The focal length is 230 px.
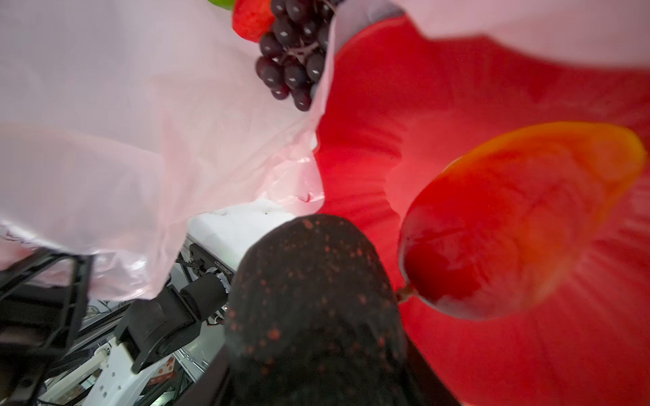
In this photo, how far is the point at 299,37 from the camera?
0.556 ft

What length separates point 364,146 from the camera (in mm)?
182

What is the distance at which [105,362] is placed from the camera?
0.319 meters

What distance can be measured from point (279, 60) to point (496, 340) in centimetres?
25.5

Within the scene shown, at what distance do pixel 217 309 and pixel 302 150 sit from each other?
1.167 feet

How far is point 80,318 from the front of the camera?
0.167 meters

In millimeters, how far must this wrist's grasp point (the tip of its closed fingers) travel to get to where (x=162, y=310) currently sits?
323

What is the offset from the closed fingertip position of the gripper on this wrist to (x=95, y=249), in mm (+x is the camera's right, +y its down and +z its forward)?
(-130, -18, 40)

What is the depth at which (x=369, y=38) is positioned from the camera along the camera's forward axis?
5.17 inches

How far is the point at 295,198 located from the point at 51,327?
195 millimetres

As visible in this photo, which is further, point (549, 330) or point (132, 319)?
point (132, 319)

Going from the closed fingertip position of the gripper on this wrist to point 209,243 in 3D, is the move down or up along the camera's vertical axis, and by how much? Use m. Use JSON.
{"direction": "down", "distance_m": 0.038}

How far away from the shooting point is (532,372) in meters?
0.145

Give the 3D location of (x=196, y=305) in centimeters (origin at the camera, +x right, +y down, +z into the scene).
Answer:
(-18.7, 16.6, 35.5)

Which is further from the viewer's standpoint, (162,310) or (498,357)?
(162,310)

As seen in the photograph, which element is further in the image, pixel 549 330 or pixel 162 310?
pixel 162 310

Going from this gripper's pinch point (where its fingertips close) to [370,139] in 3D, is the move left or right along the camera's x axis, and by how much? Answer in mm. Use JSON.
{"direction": "right", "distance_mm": 44}

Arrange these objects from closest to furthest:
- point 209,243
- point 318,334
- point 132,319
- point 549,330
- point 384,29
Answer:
point 318,334 < point 384,29 < point 549,330 < point 132,319 < point 209,243

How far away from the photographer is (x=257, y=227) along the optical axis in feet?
1.064

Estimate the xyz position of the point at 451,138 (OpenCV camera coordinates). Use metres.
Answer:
(0.097, -0.036, 0.163)

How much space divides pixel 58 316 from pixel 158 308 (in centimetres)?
17.0

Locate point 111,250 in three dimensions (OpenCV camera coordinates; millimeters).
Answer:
(-128, 34, 142)

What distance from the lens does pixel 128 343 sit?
308 millimetres

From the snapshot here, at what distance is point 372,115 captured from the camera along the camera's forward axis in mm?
172

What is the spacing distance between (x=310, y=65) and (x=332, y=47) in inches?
1.30

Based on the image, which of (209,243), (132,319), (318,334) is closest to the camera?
(318,334)

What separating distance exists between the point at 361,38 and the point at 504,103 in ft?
0.309
